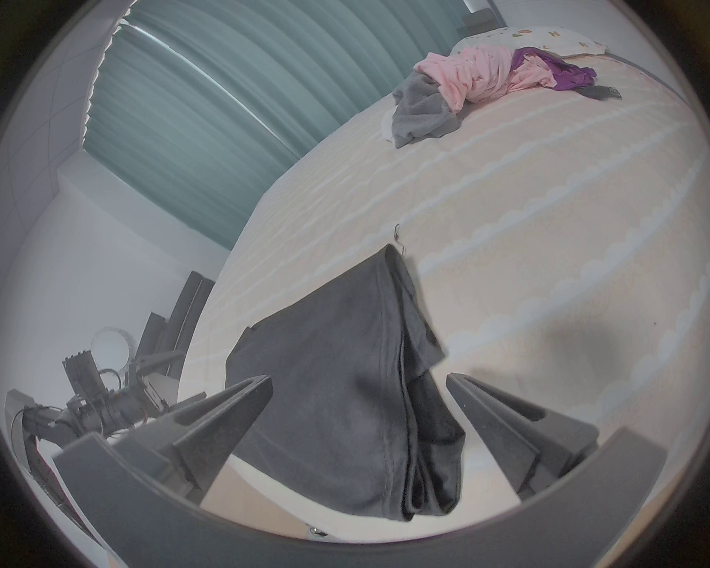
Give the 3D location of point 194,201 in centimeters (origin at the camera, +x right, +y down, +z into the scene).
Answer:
(-176.4, -91.2, 160.9)

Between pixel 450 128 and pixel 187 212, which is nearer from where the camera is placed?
pixel 450 128

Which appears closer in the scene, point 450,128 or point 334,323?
point 334,323

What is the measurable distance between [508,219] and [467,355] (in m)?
0.12

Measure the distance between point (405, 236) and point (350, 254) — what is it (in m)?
0.08

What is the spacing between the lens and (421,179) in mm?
229

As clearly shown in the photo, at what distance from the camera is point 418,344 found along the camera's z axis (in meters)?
0.13

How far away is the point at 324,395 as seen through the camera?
5.89 inches

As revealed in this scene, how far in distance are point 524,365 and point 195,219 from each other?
9.116 feet

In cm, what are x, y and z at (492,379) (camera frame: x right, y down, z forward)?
(8.6, 6.0, 9.7)

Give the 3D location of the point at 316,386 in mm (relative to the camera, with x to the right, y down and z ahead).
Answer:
(-35, 92, 160)

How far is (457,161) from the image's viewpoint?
203mm

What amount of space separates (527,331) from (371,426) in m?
0.12

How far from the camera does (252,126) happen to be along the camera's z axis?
1.11m

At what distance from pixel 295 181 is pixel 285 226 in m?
0.40

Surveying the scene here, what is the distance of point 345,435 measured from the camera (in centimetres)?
12.0

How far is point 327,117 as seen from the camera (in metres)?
1.11

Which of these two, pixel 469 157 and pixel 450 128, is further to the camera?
pixel 450 128

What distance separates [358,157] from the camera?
0.42 m

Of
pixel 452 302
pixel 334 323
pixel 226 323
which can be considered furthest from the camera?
pixel 226 323

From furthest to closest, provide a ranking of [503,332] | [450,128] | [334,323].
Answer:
[450,128], [334,323], [503,332]

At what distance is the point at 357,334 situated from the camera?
164 millimetres

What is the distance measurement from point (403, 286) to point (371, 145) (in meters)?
0.42
